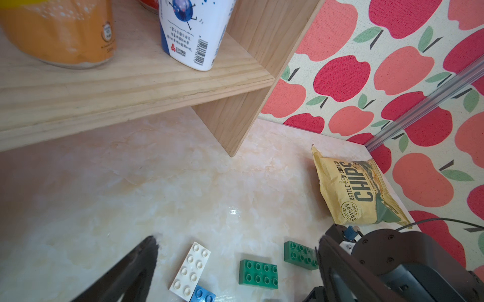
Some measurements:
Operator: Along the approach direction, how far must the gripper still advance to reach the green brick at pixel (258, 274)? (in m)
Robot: 0.099 metres
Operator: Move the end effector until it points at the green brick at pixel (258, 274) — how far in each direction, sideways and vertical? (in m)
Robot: 0.031 metres to the right; 0.213 metres down
